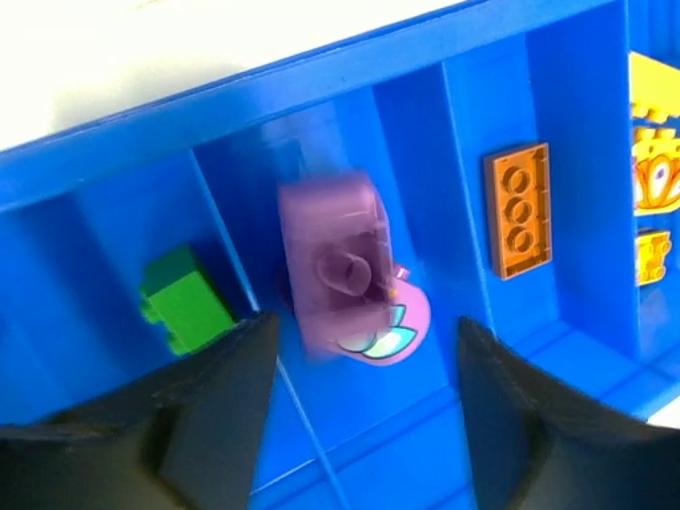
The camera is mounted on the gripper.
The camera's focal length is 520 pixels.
Operator: If a tool must reach the yellow block at column 660, row 87 from the side facing the orange-brown block at column 515, row 176, is that left or right, from the camera's view?
Robot: Left.
Operator: Tearing strips off a print of this image starting at its bottom, which of the orange-brown block at column 515, row 176 or the yellow block at column 660, row 87 is torn away first?
Robot: The orange-brown block.
Operator: Which way should the wrist shift in the image, left or right, to go from hovering above the orange-brown block at column 515, row 176 to hovering above the yellow block at column 660, row 87?
Robot: Right.
Operator: If you crop this photo from the bottom edge upward, is the orange-brown block at column 515, row 176 the last of the two to be cut away, compared with the yellow block at column 660, row 87?
Robot: No.
